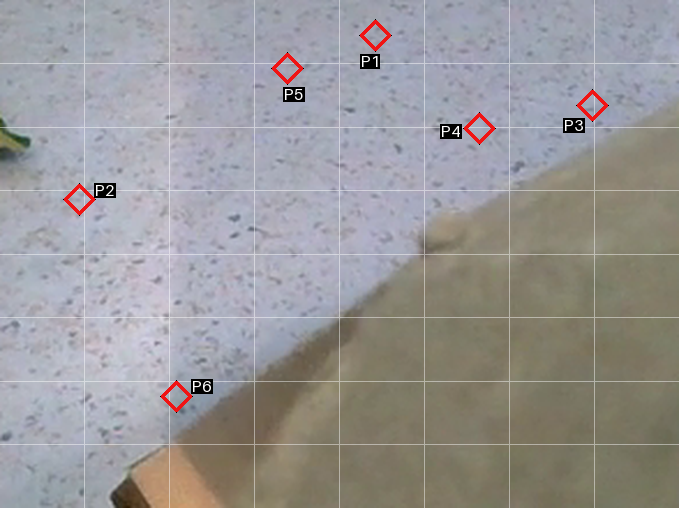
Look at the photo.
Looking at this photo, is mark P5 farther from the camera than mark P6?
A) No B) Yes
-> B) Yes
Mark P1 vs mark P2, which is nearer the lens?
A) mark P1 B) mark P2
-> B) mark P2
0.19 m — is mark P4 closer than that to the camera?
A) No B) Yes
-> A) No
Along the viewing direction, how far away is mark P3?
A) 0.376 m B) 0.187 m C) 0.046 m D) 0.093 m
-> A) 0.376 m
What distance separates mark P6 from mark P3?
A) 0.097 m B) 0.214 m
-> B) 0.214 m
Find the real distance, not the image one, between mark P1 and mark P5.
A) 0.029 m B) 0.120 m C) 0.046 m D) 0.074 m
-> C) 0.046 m
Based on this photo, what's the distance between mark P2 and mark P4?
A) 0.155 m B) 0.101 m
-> A) 0.155 m
